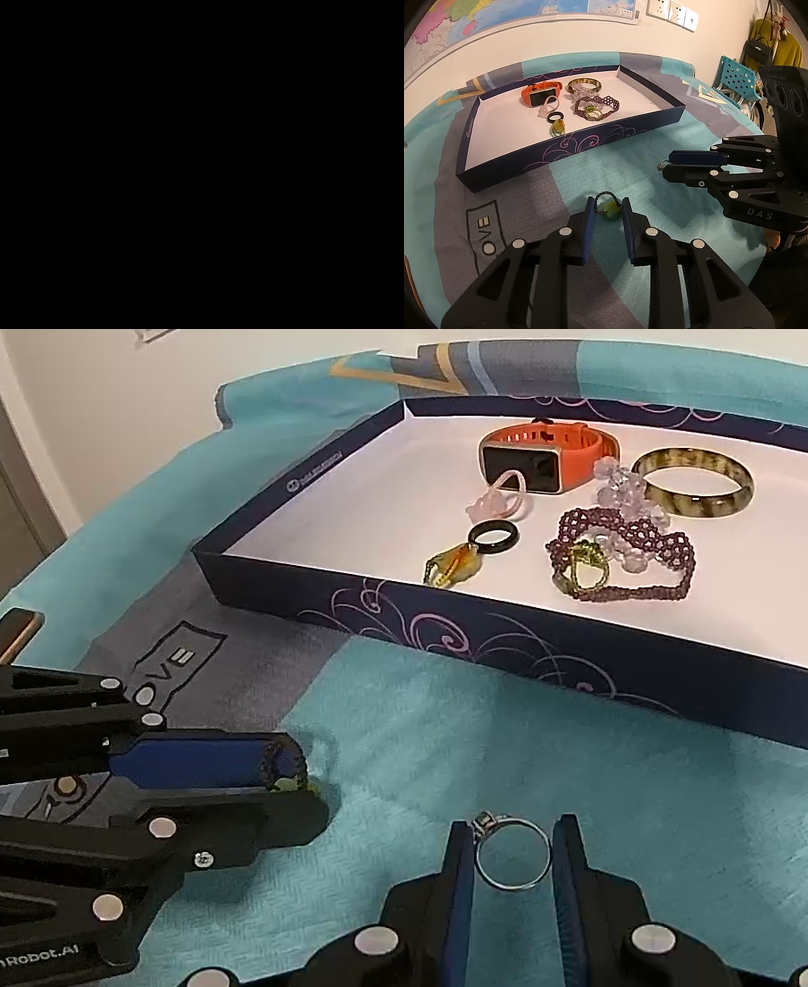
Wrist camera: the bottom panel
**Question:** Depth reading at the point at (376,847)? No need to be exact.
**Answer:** about 0.15m

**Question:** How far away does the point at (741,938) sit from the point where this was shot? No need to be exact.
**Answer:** about 0.10m

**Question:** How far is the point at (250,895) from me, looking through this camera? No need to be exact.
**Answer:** about 0.15m

